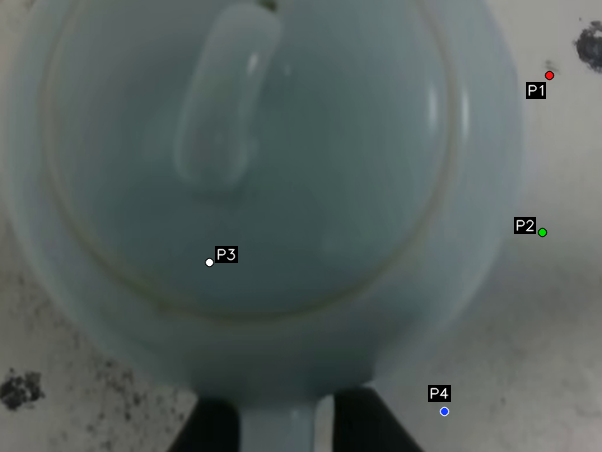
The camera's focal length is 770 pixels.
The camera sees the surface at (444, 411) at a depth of 0.158 m.
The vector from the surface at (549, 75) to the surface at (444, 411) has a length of 0.072 m.
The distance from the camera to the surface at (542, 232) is 0.159 m.
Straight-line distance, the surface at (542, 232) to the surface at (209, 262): 0.068 m.
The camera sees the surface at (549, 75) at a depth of 0.162 m.
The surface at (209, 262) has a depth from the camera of 0.145 m.
